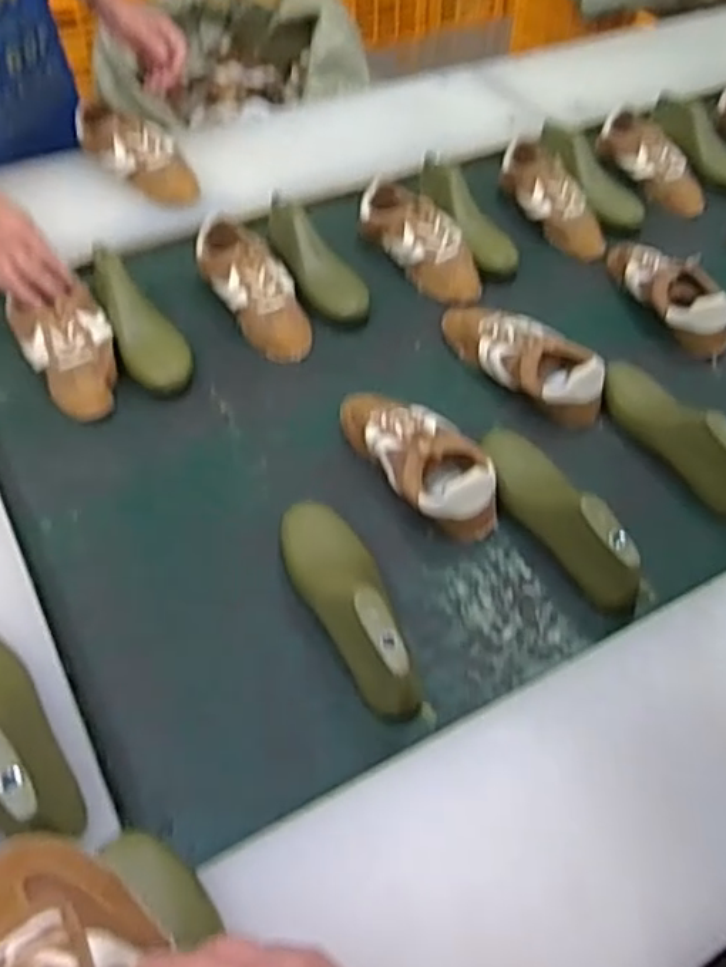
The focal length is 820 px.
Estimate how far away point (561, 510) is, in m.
0.84
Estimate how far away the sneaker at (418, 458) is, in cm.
93.2
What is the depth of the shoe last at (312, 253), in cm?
115.7
